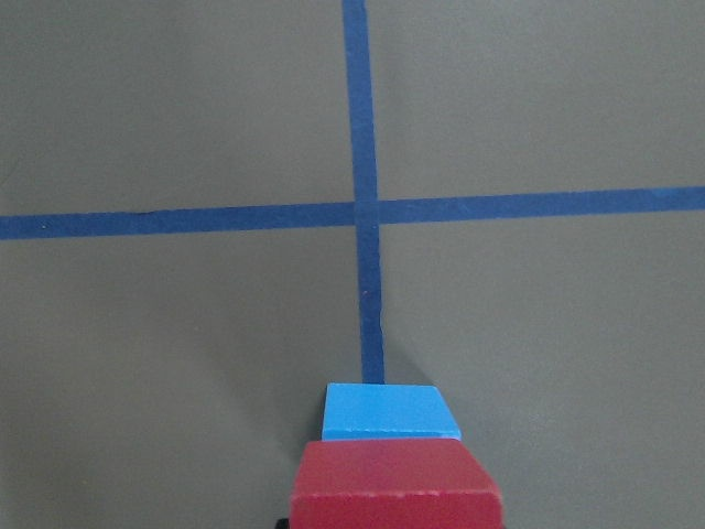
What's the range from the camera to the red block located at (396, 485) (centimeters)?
12.8 centimeters
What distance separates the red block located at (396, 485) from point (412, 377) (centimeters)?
9.7 centimeters
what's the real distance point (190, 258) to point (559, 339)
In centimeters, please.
16.3 centimeters
